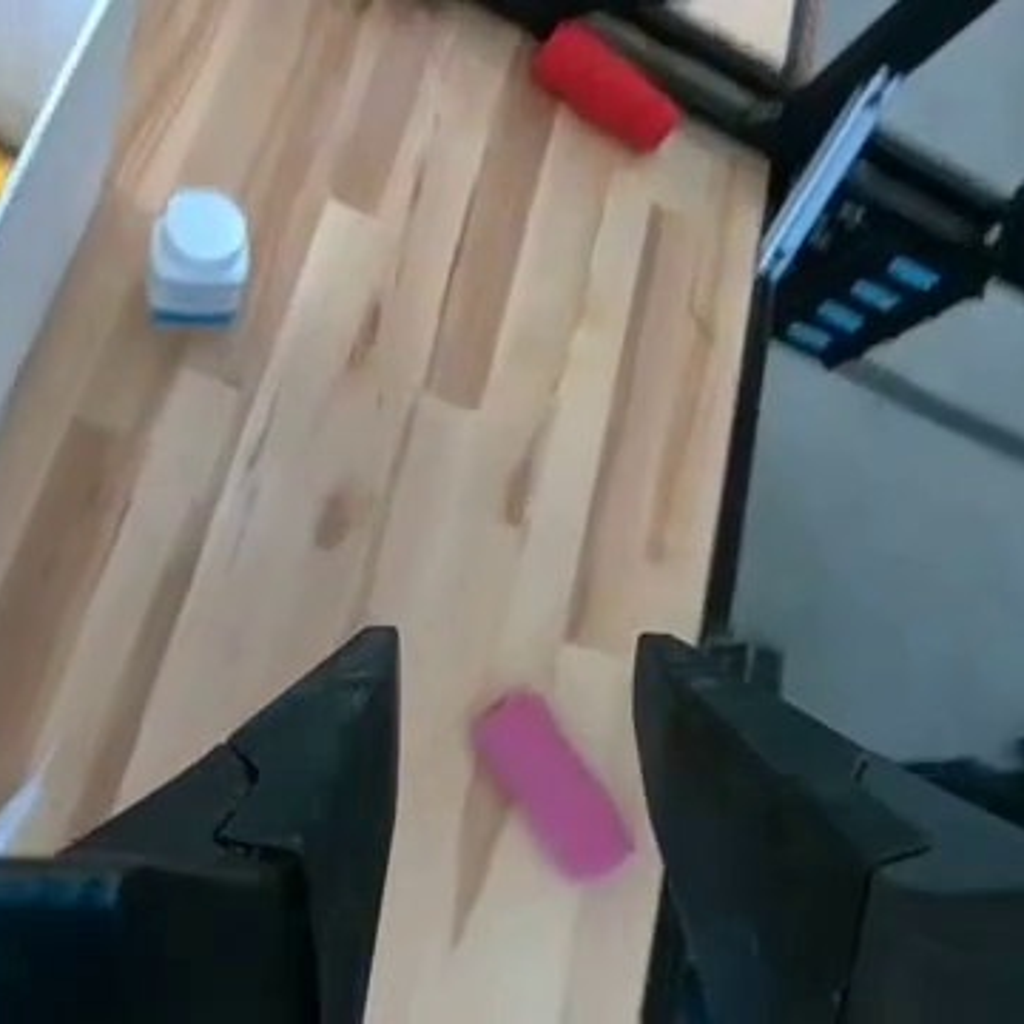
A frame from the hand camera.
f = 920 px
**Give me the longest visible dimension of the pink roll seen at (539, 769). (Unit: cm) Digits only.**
11.0

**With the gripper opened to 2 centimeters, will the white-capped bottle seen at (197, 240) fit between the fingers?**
no

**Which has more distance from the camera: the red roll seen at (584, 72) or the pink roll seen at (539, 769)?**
red roll

